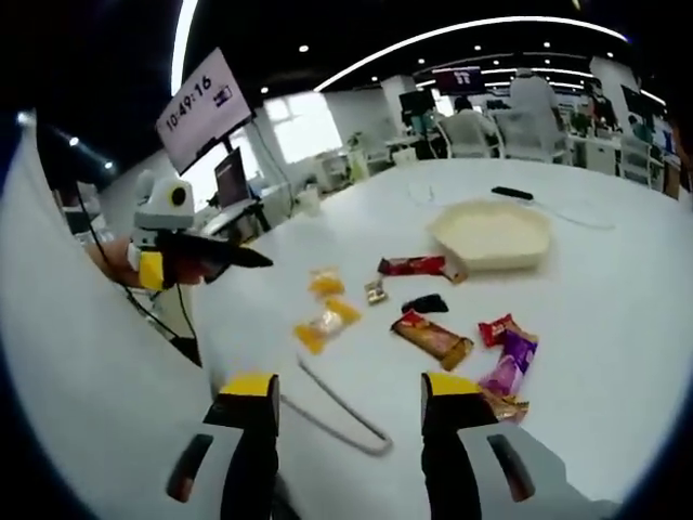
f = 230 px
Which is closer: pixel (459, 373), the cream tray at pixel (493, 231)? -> pixel (459, 373)
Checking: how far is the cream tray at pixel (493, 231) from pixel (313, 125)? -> 527.7 centimeters
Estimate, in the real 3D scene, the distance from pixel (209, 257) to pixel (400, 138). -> 436.2 centimeters
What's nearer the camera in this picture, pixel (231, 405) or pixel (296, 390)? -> pixel (231, 405)
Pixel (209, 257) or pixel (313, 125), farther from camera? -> pixel (313, 125)
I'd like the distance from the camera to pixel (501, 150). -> 136.5 centimeters
